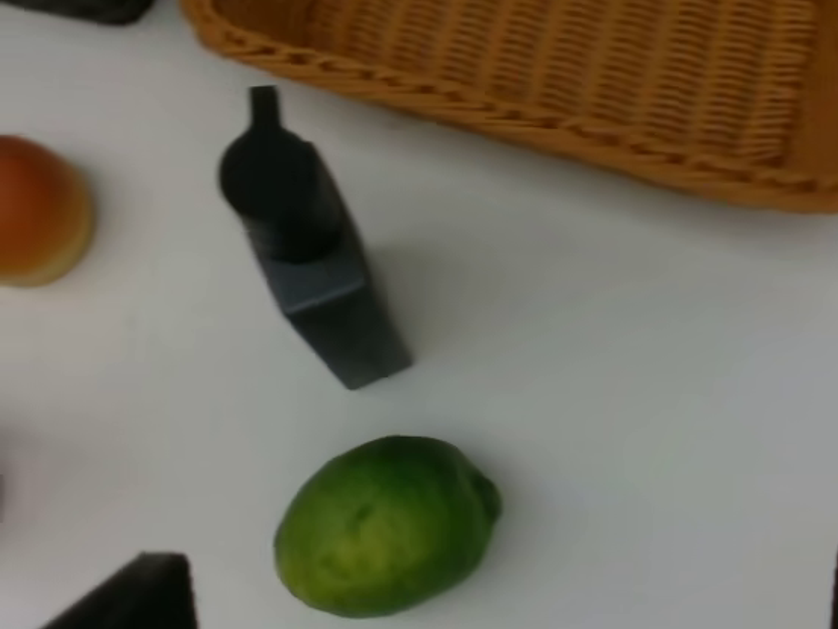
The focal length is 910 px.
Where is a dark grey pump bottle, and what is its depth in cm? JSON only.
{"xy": [303, 246], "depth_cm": 28.7}
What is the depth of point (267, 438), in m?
0.398
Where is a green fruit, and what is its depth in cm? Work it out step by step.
Pixel: (385, 523)
Endpoints: (280, 579), (485, 476)
Size in the image = √((485 − 280)² + (579 − 476)²) = 229 px
True size ≈ 8.5 cm
Distance from the camera = focal length × true size ÷ size in the image = 910 × 8.5 ÷ 229 = 33.8 cm
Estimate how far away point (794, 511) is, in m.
0.387
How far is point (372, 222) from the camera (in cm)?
42.6
